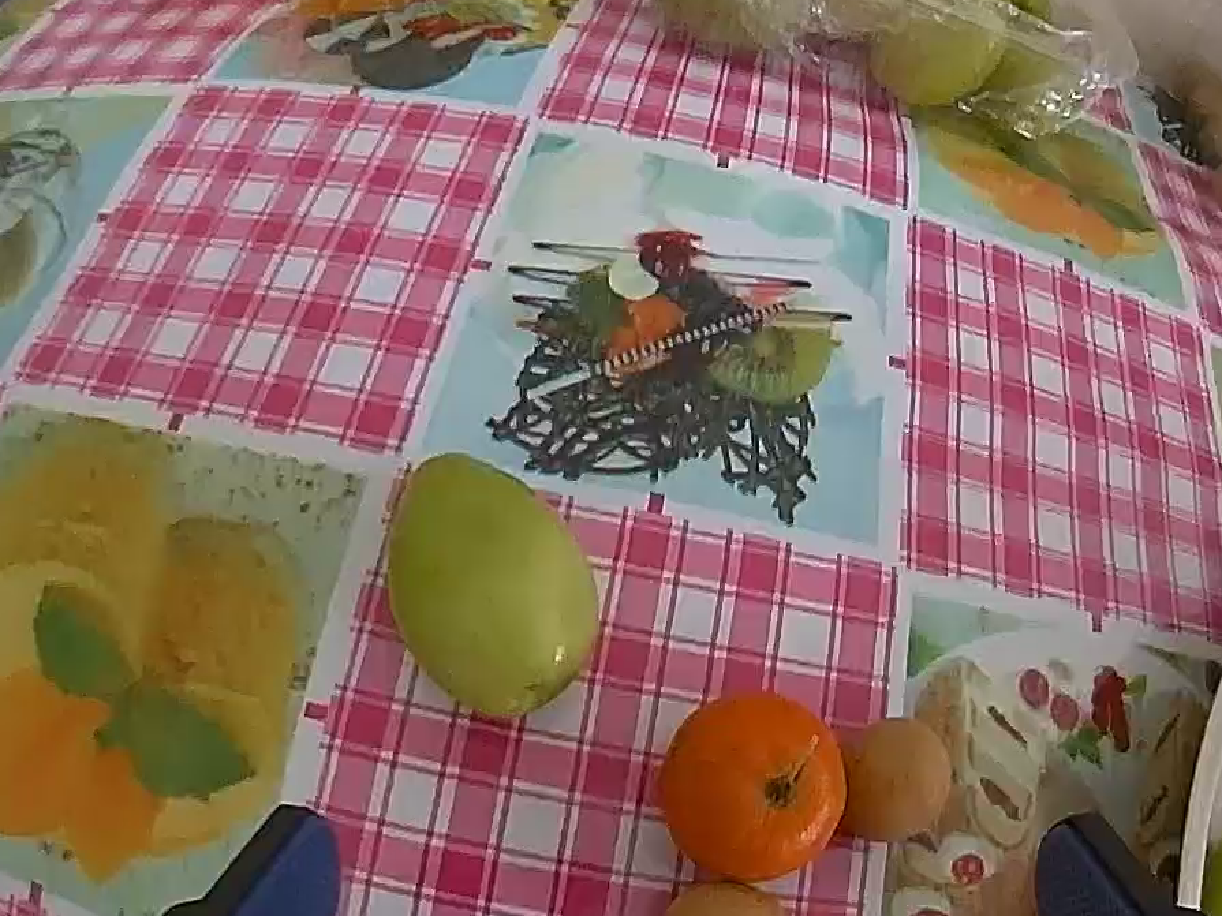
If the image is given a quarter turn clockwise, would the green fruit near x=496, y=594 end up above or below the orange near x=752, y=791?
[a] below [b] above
[b]
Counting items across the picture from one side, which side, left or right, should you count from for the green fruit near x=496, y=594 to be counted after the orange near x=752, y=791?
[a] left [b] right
[b]
